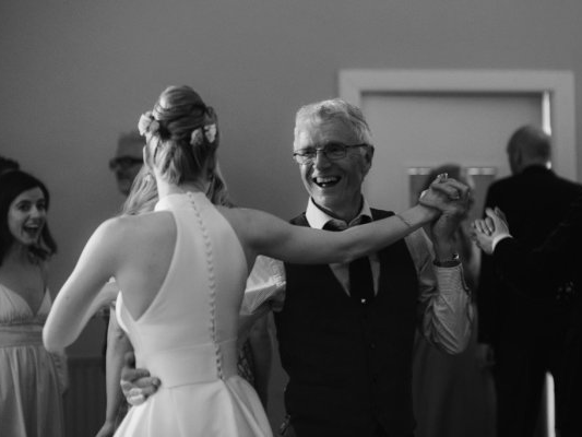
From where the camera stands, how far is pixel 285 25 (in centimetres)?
486

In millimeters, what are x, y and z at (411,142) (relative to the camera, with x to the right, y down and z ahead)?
(624, -394, 5025)

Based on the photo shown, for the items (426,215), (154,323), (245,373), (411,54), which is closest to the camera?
(154,323)

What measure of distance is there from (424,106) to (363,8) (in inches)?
23.4

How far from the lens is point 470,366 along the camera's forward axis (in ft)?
16.0

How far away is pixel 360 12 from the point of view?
490 cm

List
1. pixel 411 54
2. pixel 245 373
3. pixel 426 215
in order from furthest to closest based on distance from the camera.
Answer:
pixel 411 54 > pixel 245 373 > pixel 426 215

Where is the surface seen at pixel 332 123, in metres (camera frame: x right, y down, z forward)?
(0.11, -0.26, 2.63)

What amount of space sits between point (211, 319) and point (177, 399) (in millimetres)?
179

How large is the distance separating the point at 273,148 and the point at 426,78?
2.84ft

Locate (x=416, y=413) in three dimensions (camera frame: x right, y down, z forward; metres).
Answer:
(0.63, 0.97, 4.81)

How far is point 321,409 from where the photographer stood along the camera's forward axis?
7.94 feet

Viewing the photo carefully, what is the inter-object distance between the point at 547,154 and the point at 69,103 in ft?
7.61

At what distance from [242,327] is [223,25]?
8.78ft

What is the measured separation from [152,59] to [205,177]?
2824mm

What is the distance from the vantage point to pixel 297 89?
484cm

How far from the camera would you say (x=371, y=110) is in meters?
4.97

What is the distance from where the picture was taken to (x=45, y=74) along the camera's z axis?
4794 mm

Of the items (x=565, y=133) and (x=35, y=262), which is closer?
(x=35, y=262)

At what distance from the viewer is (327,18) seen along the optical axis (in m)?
4.88

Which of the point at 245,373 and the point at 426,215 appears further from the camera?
the point at 245,373

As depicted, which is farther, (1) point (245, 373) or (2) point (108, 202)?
(2) point (108, 202)

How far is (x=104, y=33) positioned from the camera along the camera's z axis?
4.81 meters
